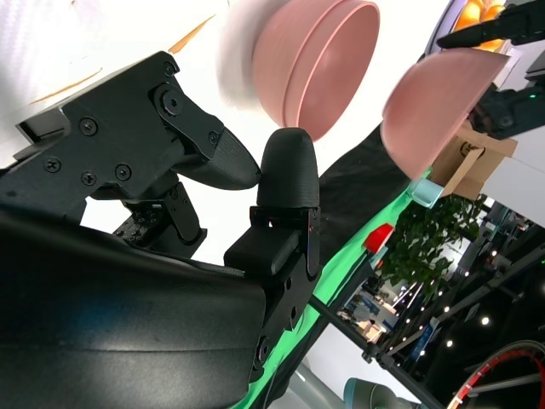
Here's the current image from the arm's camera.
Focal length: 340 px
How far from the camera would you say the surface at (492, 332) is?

185.8 in

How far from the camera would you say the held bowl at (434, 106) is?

10.7 in

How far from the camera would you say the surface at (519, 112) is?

9.9 in

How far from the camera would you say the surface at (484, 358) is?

177.9 in

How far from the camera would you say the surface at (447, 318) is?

194.9 in

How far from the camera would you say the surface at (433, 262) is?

141.9 in

